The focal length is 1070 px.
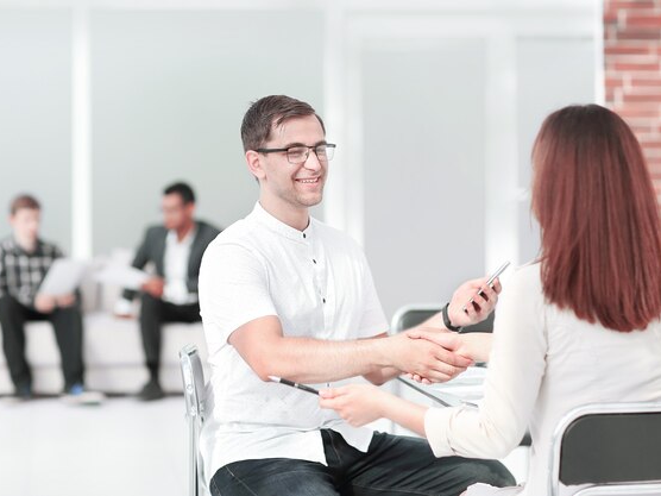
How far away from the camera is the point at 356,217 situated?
7.31 m

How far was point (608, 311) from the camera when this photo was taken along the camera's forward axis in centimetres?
160

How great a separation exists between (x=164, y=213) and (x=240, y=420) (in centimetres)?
480

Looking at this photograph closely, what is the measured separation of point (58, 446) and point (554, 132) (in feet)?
13.2

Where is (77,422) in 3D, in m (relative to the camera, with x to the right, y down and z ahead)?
(-1.36, 0.94, 5.76)

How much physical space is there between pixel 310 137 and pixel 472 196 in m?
5.23

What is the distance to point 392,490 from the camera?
220 cm

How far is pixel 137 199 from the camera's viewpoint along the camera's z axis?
26.0ft

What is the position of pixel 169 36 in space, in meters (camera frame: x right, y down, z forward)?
(-1.19, -1.56, 7.90)

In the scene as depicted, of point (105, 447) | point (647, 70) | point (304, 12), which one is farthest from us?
point (304, 12)

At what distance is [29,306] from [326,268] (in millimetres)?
4694

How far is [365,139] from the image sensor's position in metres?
7.33

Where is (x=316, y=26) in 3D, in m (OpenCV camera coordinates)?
(-0.10, -1.63, 7.87)

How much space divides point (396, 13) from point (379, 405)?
575 cm

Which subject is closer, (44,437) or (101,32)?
(44,437)

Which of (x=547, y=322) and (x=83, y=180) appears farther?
(x=83, y=180)

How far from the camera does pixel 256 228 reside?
2.30m

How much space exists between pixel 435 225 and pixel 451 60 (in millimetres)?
1144

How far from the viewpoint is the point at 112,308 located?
705cm

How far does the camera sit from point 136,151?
7.90 metres

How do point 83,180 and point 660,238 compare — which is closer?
point 660,238

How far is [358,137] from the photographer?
733 cm

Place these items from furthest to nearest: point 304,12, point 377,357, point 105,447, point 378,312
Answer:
1. point 304,12
2. point 105,447
3. point 378,312
4. point 377,357
